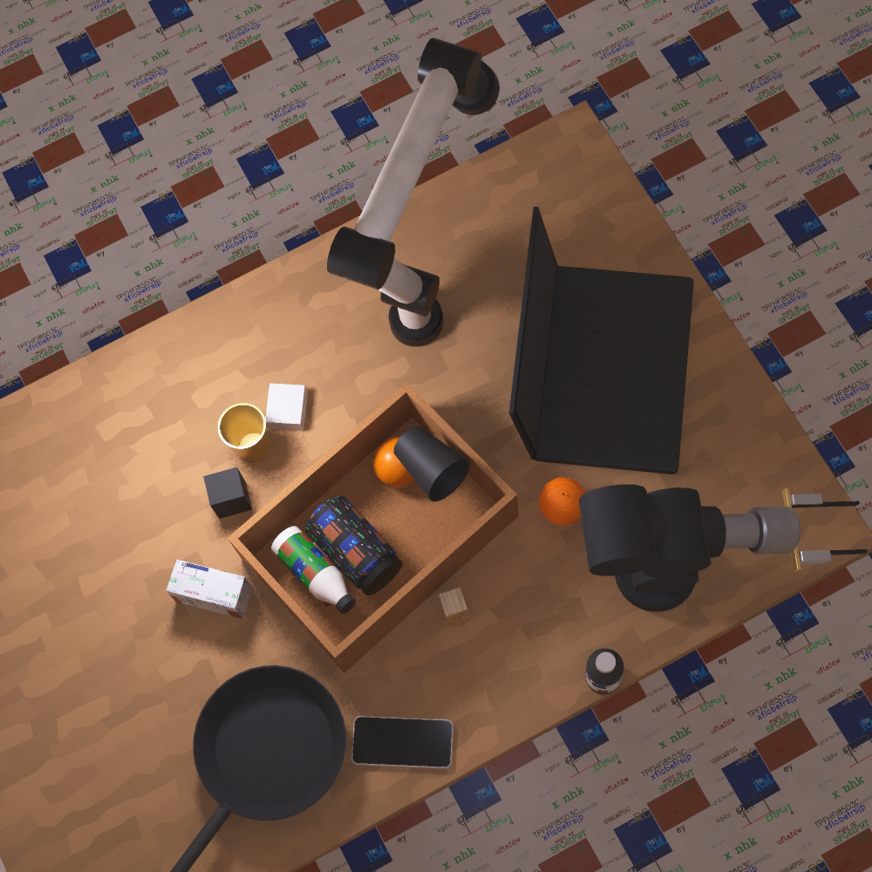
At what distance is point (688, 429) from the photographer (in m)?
2.69

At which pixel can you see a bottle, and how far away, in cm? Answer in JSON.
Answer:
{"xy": [604, 671], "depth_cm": 245.6}

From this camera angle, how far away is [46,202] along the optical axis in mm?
3606

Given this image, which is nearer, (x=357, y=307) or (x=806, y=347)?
(x=357, y=307)

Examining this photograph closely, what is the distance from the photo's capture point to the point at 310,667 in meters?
2.61

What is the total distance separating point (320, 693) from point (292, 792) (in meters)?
0.16

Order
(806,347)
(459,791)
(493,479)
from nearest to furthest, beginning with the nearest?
(493,479) → (459,791) → (806,347)

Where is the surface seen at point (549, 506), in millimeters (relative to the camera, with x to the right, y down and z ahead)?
(182, 112, 2602)

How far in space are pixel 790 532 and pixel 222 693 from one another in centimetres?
91.3

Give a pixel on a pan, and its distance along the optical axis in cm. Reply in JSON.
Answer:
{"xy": [265, 748], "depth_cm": 256.4}

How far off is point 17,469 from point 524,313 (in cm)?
90.6

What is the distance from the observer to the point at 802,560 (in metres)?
2.44

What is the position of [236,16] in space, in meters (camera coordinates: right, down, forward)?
(-0.456, -0.962, 3.733)

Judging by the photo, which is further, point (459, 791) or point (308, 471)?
point (459, 791)

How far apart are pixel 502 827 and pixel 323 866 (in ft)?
1.14

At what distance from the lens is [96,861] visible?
2.53 metres

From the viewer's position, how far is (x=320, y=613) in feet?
8.63

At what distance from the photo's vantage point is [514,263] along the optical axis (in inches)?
110.84

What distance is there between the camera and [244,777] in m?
2.55
